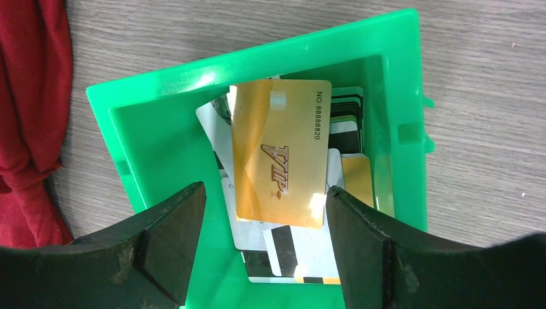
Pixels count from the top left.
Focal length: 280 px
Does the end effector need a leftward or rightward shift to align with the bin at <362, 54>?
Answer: Right.
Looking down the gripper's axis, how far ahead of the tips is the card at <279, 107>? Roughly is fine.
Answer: 3 cm.
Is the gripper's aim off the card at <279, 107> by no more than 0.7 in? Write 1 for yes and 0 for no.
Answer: 0
